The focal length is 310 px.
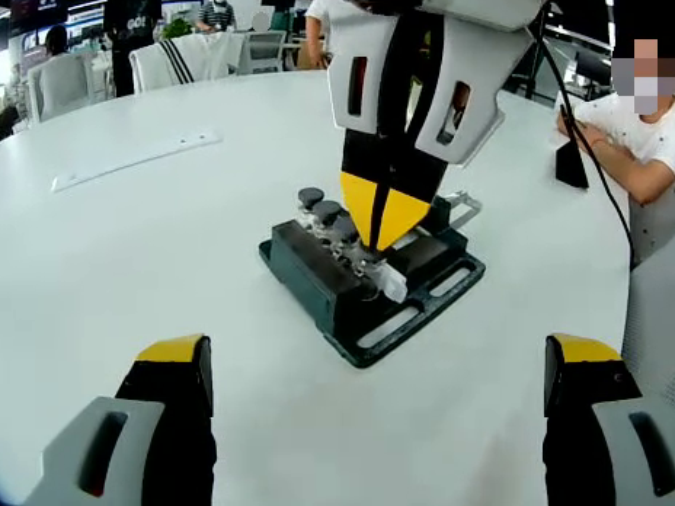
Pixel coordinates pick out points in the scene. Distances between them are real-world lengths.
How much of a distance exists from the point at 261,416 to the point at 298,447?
2.7cm

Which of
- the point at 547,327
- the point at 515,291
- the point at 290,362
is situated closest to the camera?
the point at 290,362

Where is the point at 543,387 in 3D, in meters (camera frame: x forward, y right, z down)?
(0.166, 0.138, 0.101)

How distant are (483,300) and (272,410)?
182 mm

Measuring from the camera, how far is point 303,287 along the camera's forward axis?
0.672 feet

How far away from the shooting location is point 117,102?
69.1 centimetres

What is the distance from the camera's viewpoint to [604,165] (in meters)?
0.539

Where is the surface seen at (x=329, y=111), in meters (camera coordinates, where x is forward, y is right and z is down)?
(0.634, -0.023, -0.313)

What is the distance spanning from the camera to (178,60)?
0.826 m

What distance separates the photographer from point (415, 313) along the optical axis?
0.220m

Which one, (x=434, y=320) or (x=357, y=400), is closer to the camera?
(x=357, y=400)

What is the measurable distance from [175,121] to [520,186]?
658 mm

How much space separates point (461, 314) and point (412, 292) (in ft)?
0.141

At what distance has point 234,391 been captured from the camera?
0.165 meters

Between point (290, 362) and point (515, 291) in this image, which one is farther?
point (515, 291)

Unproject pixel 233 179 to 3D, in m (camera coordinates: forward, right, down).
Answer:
(0.359, -0.130, -0.087)

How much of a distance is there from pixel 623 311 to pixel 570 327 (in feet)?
0.302

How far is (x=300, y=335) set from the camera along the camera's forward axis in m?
0.203

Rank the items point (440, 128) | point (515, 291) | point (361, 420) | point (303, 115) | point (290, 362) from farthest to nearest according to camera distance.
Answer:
point (303, 115) → point (515, 291) → point (290, 362) → point (361, 420) → point (440, 128)

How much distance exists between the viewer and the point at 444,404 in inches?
6.48

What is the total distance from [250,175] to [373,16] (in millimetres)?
302

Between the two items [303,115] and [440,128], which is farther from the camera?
[303,115]

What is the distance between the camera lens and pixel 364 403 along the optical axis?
6.55 inches
